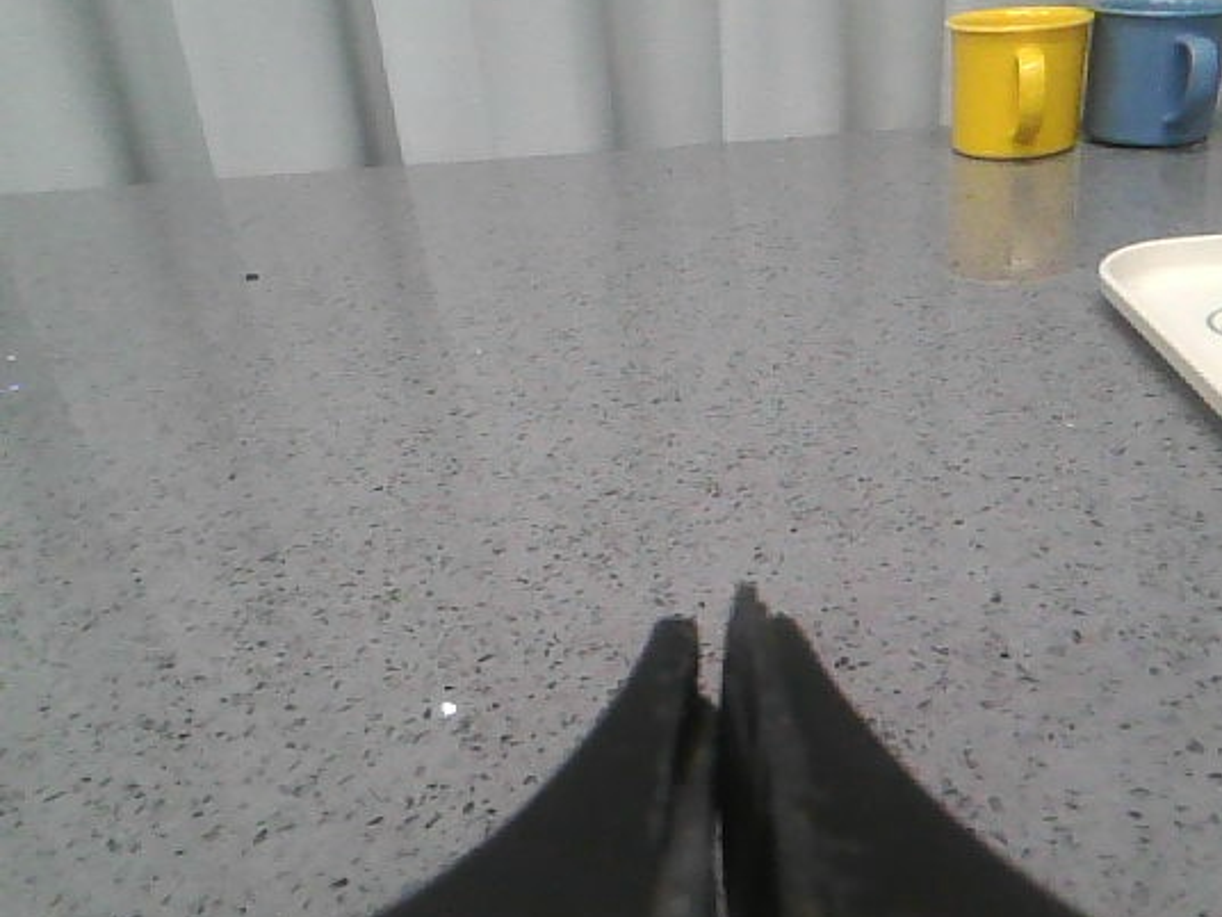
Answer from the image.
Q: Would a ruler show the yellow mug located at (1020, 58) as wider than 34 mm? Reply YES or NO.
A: YES.
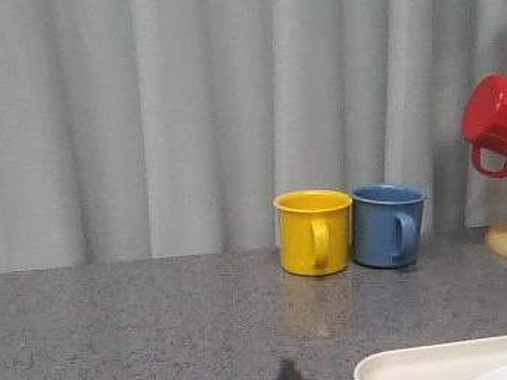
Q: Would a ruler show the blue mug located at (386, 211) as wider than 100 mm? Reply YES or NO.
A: NO.
